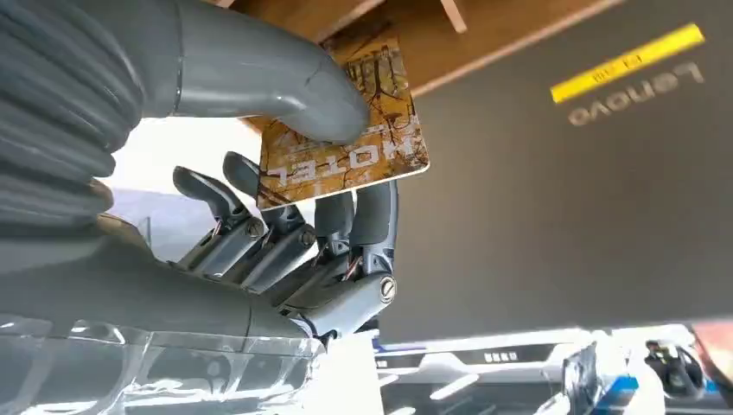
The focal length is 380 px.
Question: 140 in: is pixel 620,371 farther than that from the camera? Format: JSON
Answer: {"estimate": true}

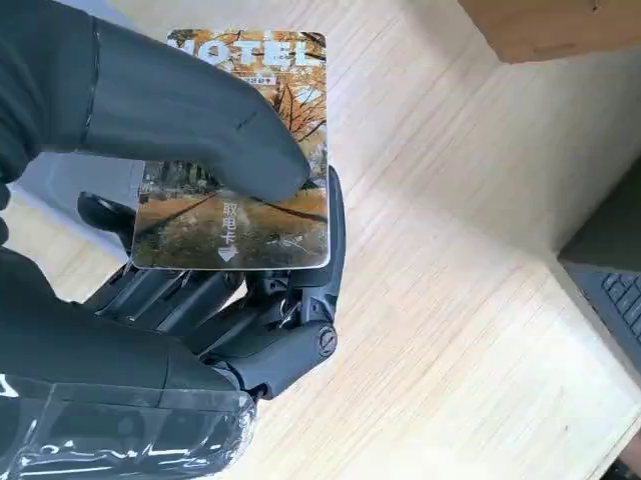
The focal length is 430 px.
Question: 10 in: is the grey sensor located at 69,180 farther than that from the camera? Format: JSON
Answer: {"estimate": false}

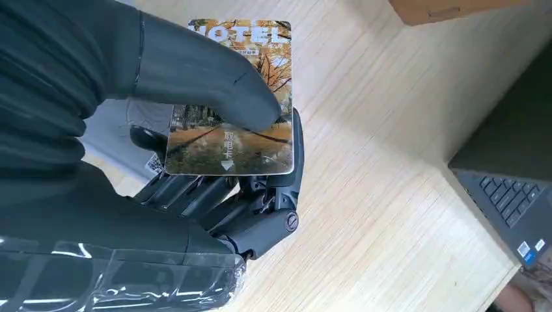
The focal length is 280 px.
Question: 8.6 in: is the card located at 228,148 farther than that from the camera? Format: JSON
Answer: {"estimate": false}

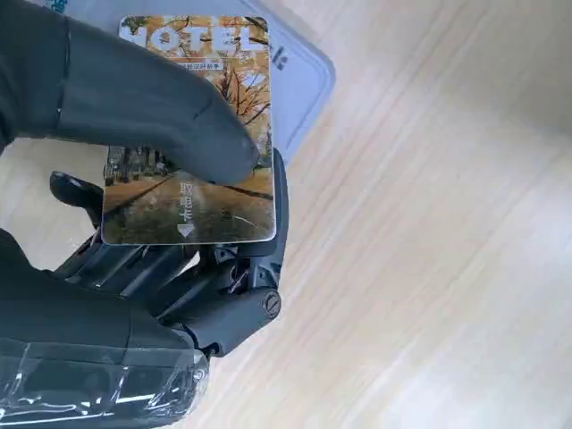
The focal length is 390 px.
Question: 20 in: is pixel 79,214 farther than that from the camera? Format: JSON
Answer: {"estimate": false}

